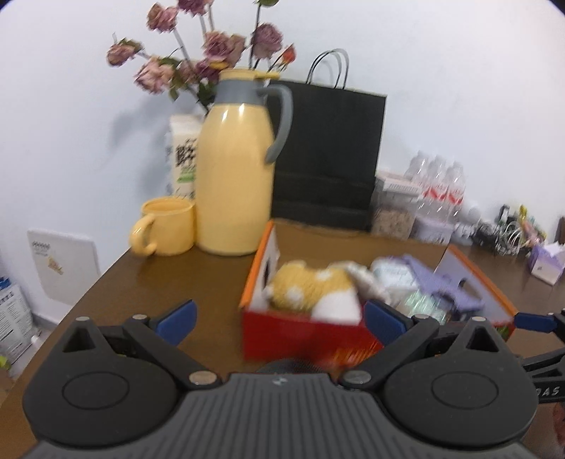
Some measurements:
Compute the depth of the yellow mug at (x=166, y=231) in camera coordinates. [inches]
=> Roughly 15.9 in.
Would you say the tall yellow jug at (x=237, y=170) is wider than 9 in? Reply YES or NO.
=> NO
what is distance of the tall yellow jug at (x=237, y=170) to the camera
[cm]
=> Approximately 39.9 cm.
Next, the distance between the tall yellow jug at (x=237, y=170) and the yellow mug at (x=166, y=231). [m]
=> Roughly 0.153 m.
